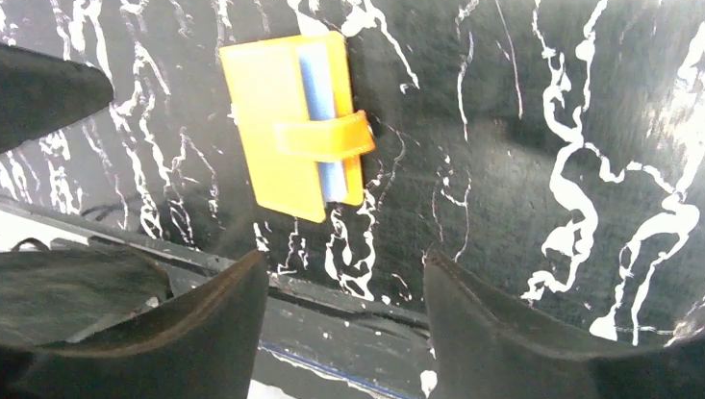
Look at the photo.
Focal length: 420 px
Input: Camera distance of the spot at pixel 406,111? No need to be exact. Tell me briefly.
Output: Looks like 23 cm.
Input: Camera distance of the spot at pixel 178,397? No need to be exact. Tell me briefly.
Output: 8 cm, roughly.
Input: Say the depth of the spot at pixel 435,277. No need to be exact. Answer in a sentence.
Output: I'd estimate 14 cm.
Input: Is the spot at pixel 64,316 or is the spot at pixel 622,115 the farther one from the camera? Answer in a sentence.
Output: That would be the spot at pixel 622,115.
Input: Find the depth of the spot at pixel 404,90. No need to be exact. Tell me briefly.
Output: Looks like 23 cm.
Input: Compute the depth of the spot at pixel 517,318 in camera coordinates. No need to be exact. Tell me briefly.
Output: Depth: 9 cm.
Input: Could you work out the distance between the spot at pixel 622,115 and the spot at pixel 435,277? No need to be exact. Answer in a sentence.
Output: That's roughly 12 cm.
